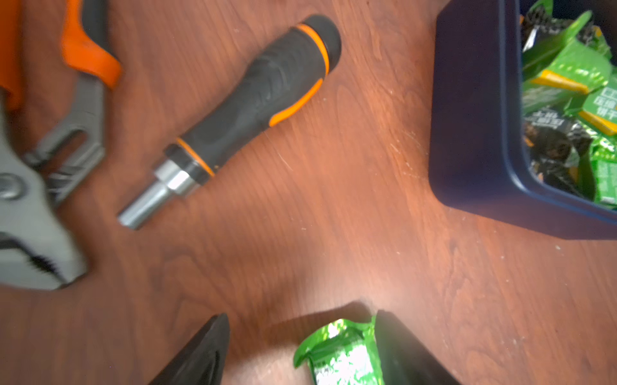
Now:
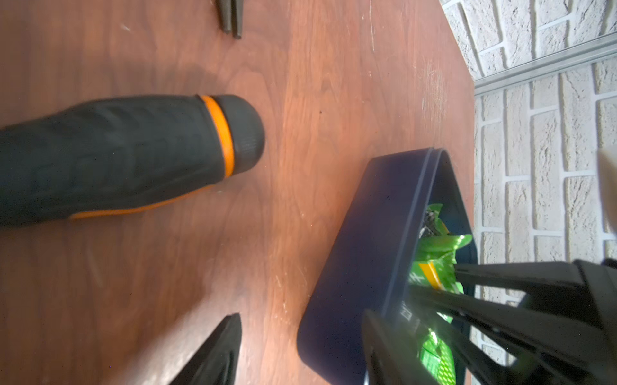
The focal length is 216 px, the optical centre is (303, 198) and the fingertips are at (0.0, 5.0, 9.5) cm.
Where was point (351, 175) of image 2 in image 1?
[422, 39]
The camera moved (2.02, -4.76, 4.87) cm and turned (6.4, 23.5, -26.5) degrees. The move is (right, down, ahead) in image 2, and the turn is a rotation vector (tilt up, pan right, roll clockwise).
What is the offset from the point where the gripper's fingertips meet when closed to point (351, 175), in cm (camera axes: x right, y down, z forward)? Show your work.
Match in image 1: (422, 39)
Lens distortion: small, but non-square pixels can throw off triangulation
Depth ≈ 19.2 cm
Right of the camera = (x − centre x) × depth / focal length = (351 − 303) × 19.2 / 216 = 4.3 cm
Down from the camera = (y − centre y) × depth / focal length = (175 − 198) × 19.2 / 216 = -2.0 cm
Offset = (right, down, depth) − fingertips = (4.3, -2.0, 19.2) − (0.0, 5.0, 9.5) = (4.3, -7.0, 9.7) cm
Between the fingers? no
